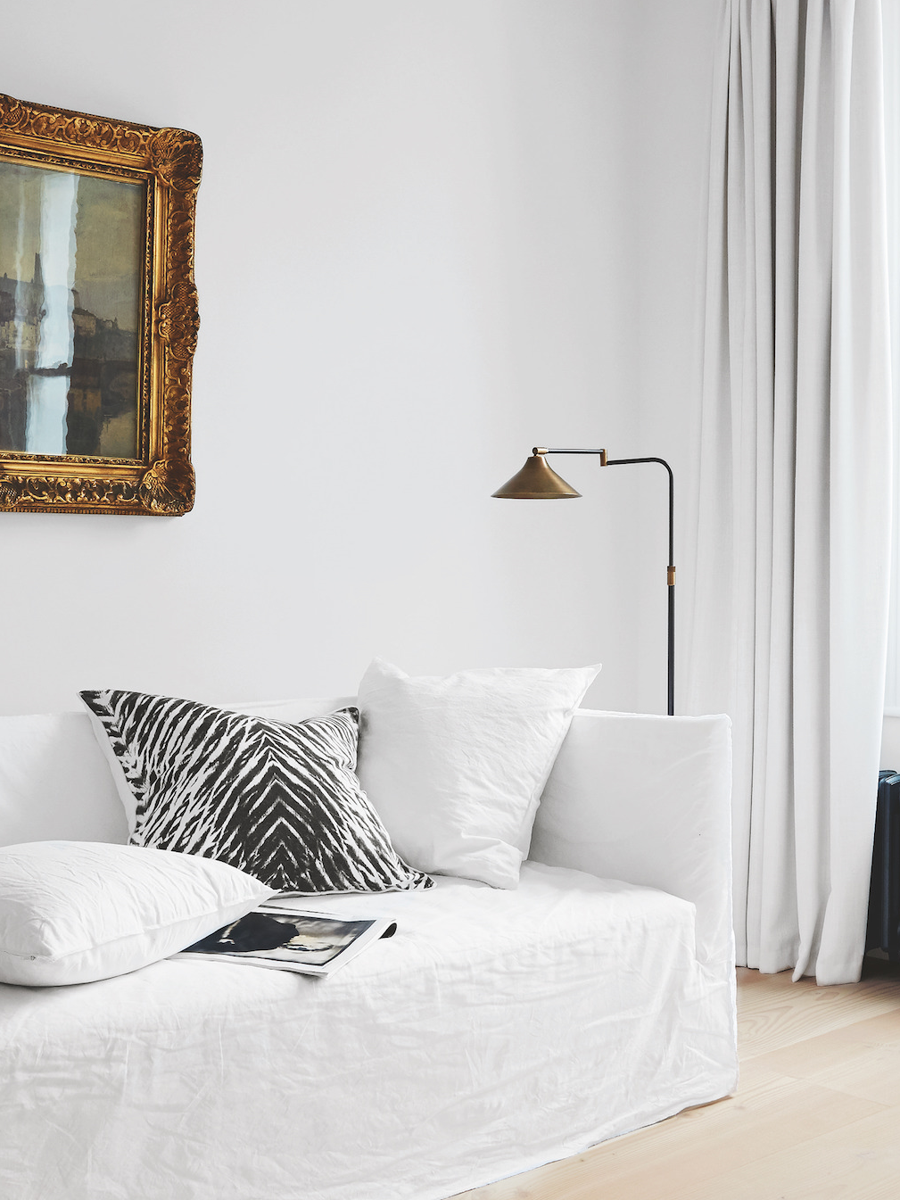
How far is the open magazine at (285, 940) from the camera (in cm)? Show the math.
Endpoints: (177, 955), (395, 924)
Physical size ≈ 33.6 cm
Size in the image = √((395 − 177)² + (955 − 924)²) = 220 px
Focal length ≈ 1460 px
Distance from the camera = focal length × physical size ÷ size in the image = 1460 × 33.6 ÷ 220 = 223.0 cm
